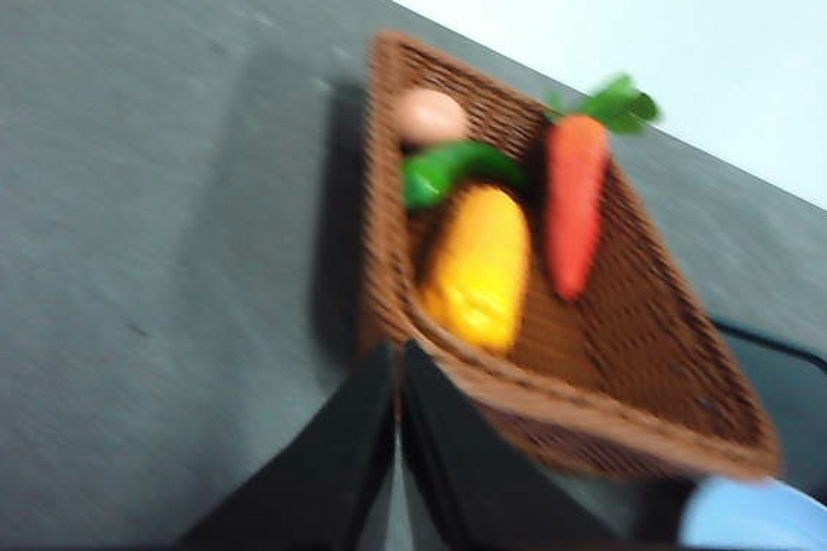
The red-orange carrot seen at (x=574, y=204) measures 3.4 centimetres across.
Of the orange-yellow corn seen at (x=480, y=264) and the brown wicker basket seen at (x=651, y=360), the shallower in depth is the orange-yellow corn.
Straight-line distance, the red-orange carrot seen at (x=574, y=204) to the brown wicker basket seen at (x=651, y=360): 11.4 centimetres.
